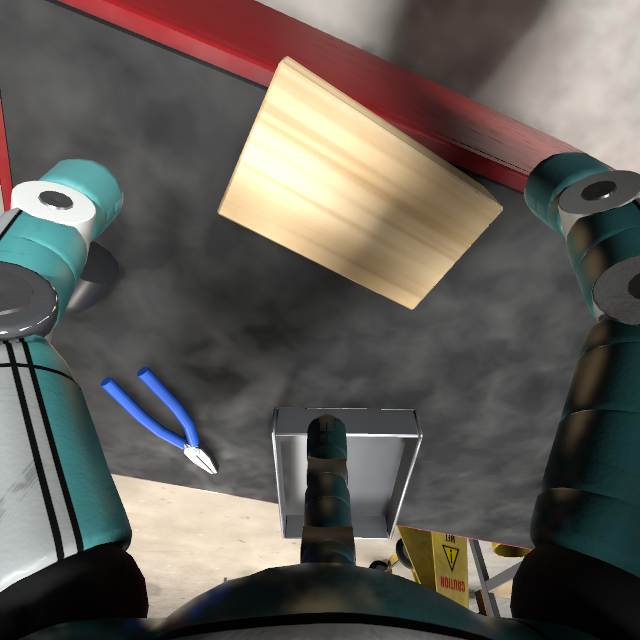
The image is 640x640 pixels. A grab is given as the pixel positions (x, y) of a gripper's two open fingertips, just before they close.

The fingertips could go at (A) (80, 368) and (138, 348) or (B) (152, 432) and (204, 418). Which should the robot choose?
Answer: B

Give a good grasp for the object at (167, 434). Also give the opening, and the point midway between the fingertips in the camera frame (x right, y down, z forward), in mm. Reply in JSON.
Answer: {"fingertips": [[149, 435], [207, 413]], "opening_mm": 82, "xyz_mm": [-155, 114, 423]}

